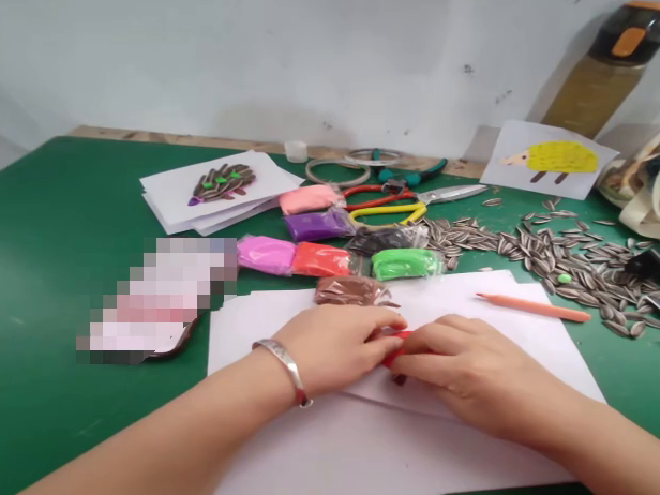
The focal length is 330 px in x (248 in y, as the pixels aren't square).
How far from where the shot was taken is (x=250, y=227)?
1.320 ft

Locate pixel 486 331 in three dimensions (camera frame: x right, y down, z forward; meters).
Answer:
(0.111, 0.079, 0.216)

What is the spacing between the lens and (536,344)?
26.7 cm

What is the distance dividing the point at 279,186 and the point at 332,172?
0.12m

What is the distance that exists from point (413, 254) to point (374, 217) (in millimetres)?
109

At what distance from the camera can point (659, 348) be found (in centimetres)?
25.6

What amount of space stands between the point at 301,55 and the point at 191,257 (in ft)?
1.14

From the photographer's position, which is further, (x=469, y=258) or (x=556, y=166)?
(x=556, y=166)

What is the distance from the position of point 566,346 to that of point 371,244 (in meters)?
0.23

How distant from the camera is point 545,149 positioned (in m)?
0.41

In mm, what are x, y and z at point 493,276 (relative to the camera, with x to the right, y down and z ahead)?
(174, 40, 331)

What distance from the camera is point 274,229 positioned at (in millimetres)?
400

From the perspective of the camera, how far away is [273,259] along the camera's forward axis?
0.34 metres

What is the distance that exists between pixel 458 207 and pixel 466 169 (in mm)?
125

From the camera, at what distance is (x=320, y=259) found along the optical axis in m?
0.33

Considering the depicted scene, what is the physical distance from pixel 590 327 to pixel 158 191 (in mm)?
492

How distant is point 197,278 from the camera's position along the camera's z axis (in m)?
0.34

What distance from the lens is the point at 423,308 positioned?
305 millimetres

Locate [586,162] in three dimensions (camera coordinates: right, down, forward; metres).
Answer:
(0.334, -0.149, 0.403)

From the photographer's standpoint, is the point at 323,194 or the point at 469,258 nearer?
the point at 469,258
